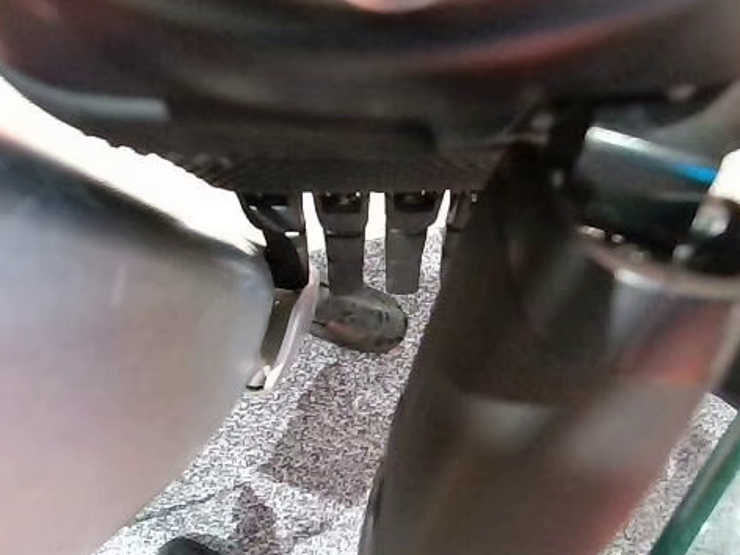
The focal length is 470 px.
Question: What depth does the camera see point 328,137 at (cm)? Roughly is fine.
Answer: That's 7cm.

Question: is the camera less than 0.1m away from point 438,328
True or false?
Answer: True.

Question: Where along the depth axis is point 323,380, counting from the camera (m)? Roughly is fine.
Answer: About 0.54m from the camera.

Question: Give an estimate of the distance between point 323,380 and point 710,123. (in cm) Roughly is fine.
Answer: I get 51cm.

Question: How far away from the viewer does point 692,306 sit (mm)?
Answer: Maybe 59mm.

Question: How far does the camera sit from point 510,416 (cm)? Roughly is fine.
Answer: I'd say 7cm.

